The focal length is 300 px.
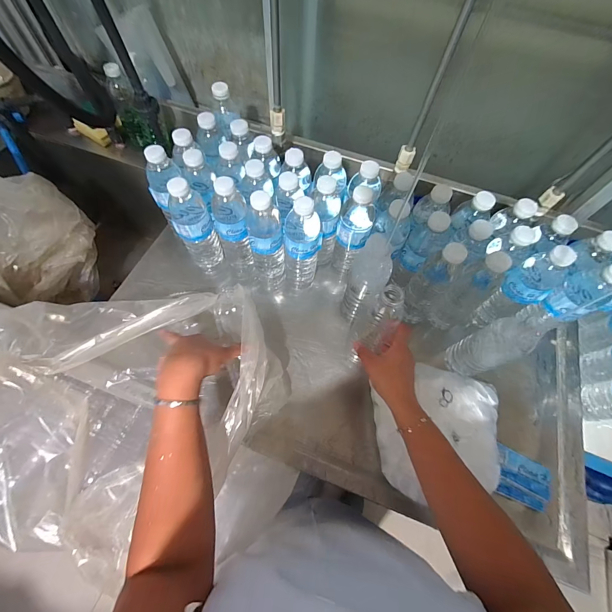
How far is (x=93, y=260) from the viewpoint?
0.846 m

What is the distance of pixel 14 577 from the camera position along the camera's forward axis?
112.6cm

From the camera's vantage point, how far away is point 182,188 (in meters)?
0.471

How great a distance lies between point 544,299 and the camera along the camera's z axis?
49.8cm

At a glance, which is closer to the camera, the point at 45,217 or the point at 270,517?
the point at 270,517

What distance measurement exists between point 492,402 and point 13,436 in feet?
2.622

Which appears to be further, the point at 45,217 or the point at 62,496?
the point at 45,217

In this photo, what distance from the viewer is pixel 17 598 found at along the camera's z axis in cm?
114.4

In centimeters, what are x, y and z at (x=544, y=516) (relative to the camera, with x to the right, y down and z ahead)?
(37.0, 32.5, 46.0)

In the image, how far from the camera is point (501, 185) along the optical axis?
2.219 feet

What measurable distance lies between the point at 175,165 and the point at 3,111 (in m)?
0.587

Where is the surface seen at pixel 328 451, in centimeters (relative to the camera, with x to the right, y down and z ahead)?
(3.7, 23.8, 48.6)

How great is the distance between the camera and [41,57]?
34.10 inches

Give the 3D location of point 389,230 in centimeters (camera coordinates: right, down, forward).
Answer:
(14.4, -13.1, 51.3)

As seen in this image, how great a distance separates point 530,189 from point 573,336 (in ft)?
1.083

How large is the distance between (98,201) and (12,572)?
1.427 meters

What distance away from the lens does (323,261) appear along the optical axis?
656 mm

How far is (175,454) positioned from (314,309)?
41.3 cm

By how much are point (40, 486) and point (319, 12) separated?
0.987 m

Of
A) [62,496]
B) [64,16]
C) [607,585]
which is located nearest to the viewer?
[62,496]

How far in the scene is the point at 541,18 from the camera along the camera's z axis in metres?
0.595

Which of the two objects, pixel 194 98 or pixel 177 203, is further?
pixel 194 98

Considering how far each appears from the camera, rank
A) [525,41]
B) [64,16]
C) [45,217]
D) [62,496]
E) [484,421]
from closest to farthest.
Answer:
[484,421], [62,496], [525,41], [45,217], [64,16]
